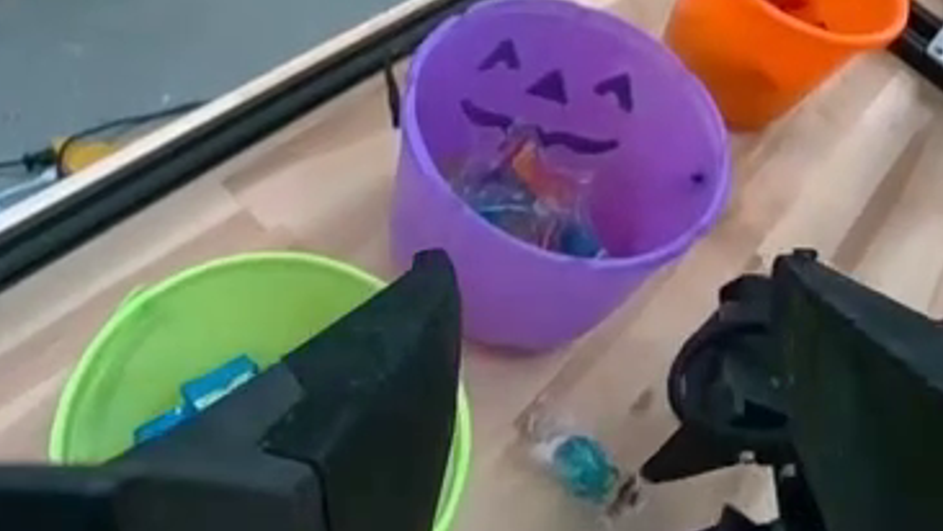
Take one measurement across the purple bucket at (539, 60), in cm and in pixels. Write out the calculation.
Physical span ≈ 16.3 cm
Edge pixels: (428, 40), (643, 276)
Span in pixels = √((643 - 428)² + (276 - 40)²) = 319 px
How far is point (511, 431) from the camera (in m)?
0.455
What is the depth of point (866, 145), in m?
0.702
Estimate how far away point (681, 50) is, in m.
0.632
